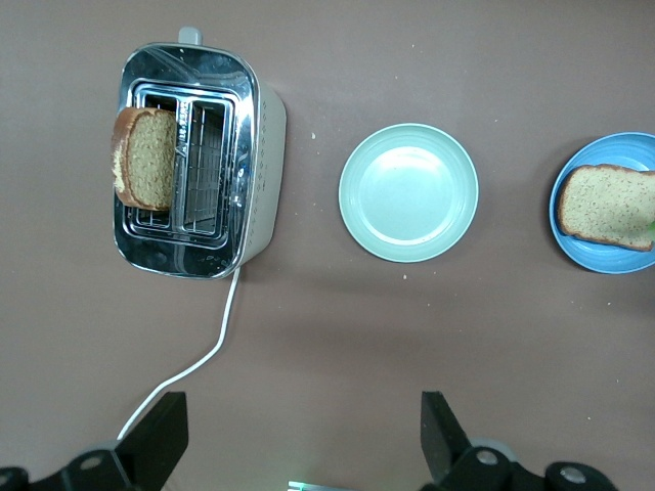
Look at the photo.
Left or right of the claw is the bread slice seen at [144, 132]?
Left
How much farther forward along the gripper's axis is the bread slice seen at [144, 132] than the fingertips?
Around 25 cm
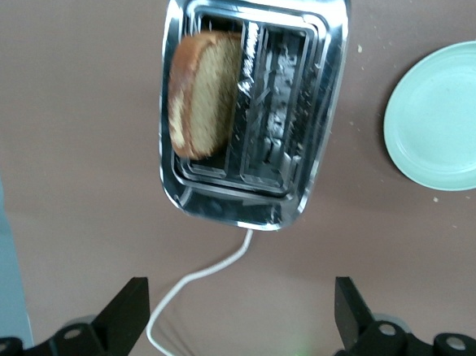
Left or right of the claw is the bread slice seen at [205, 67]?
Left
How much farther forward along the gripper's axis is the bread slice seen at [205, 67] than the fingertips?
Around 9 cm
